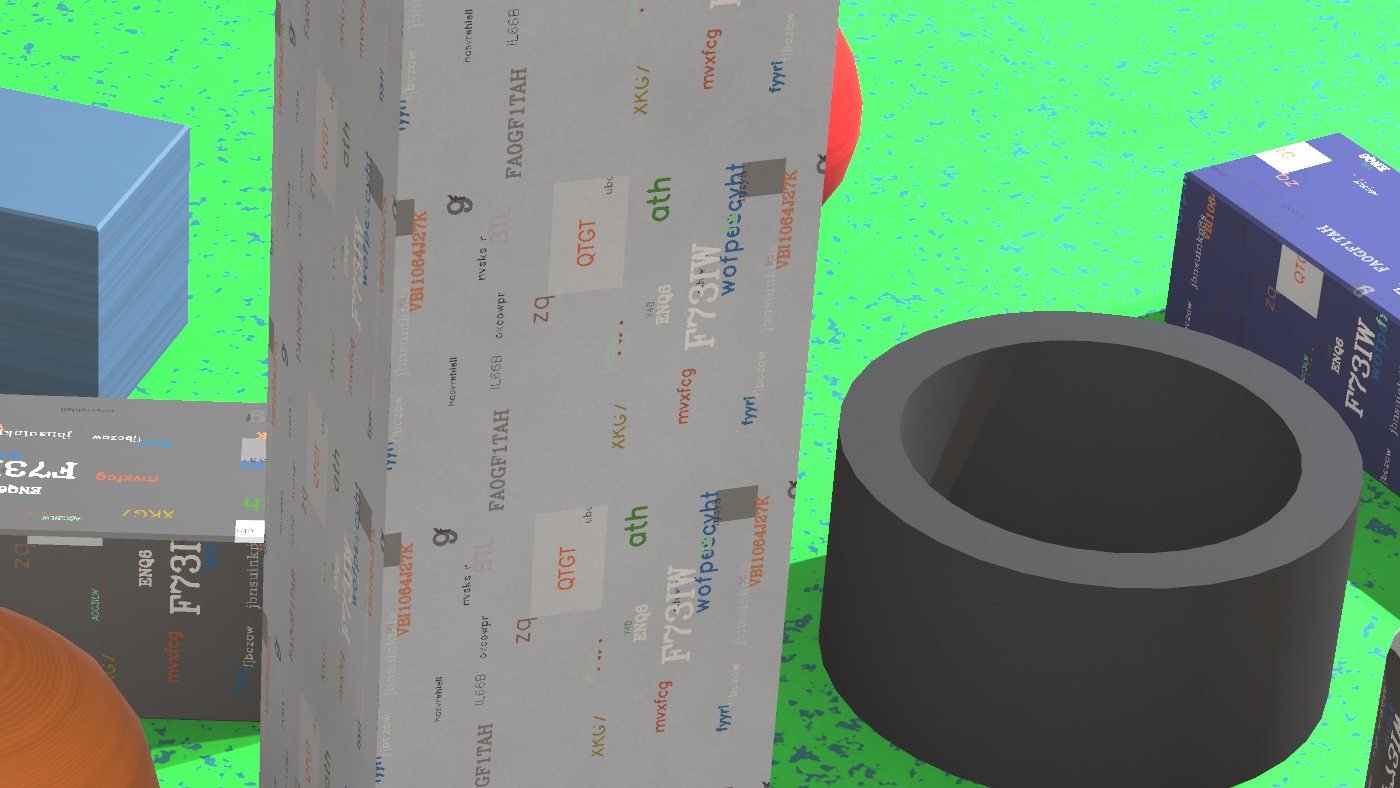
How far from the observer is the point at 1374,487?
0.968m

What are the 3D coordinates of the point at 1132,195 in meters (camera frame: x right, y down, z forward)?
(0.099, -0.045, 1.070)

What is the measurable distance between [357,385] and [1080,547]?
235 mm

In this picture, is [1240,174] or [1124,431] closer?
[1124,431]

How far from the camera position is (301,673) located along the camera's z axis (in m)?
0.808

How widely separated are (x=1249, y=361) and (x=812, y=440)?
102 mm

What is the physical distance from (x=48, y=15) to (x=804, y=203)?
1.366 ft

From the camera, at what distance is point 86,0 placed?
112.0cm

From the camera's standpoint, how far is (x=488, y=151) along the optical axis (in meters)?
0.712

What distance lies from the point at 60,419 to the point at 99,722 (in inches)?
5.00

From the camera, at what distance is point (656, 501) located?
757 mm

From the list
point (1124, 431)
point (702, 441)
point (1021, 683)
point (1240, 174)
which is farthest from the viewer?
point (1240, 174)

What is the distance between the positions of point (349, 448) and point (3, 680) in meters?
0.067

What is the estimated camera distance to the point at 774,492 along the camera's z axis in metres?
0.764

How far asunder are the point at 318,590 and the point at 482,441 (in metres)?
0.063

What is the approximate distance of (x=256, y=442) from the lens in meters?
0.877

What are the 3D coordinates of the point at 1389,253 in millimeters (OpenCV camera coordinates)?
(143, -29, 976)

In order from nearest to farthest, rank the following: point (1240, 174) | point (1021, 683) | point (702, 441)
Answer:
point (702, 441), point (1021, 683), point (1240, 174)

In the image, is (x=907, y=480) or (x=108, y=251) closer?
(x=907, y=480)

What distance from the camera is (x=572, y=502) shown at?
0.752 m

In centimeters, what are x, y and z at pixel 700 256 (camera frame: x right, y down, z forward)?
(0.0, -2.2, 73.5)

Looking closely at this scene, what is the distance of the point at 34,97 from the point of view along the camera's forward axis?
3.193 ft
